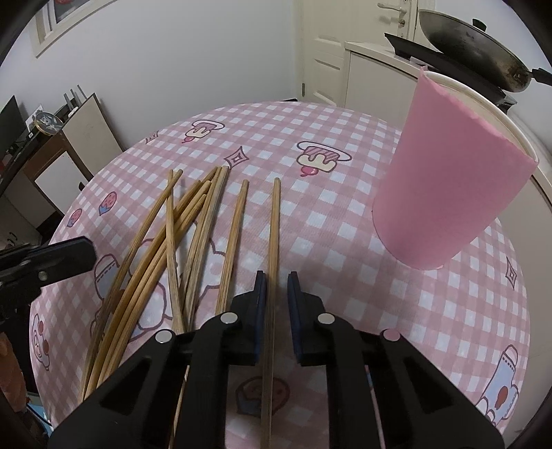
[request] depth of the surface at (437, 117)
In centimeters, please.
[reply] 6.1
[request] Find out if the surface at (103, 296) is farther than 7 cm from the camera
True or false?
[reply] true
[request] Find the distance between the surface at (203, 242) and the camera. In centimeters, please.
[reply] 14.4
